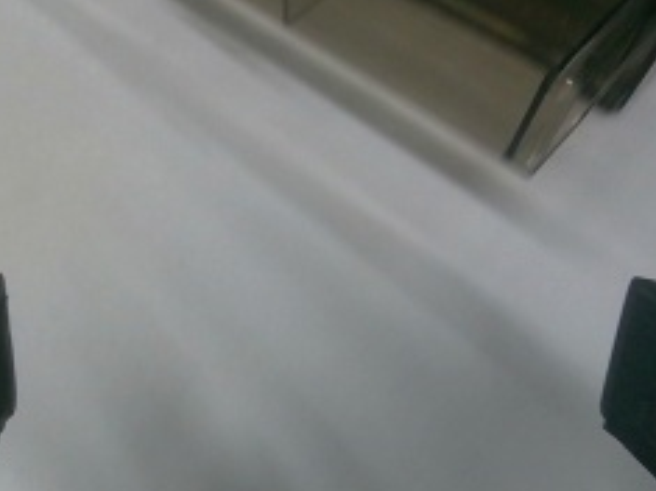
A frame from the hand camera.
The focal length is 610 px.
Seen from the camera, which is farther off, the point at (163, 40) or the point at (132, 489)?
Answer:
point at (163, 40)
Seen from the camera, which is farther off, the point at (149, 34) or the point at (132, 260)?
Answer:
point at (149, 34)
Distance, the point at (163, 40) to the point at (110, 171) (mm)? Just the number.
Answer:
60
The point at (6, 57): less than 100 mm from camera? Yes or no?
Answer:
No
